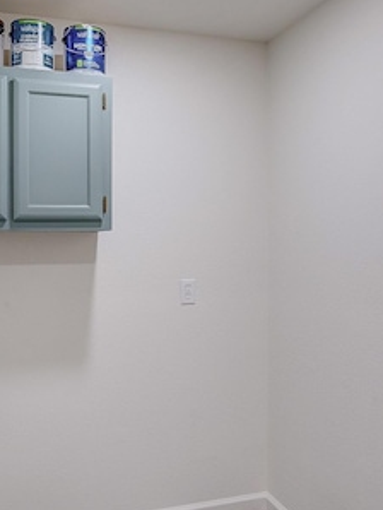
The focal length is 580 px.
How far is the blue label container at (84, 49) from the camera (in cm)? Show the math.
Edges: (84, 24), (84, 71)
Real span ≈ 19.3 cm
Span in pixels = 71 - 24 = 47 px
Depth = focal length * real span / span in pixels = 580 * 19.3 / 47 = 238.2 cm
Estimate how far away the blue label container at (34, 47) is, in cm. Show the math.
Edges: (31, 18), (31, 68)
Real span ≈ 19.7 cm
Span in pixels = 68 - 18 = 50 px
Depth = focal length * real span / span in pixels = 580 * 19.7 / 50 = 228.5 cm
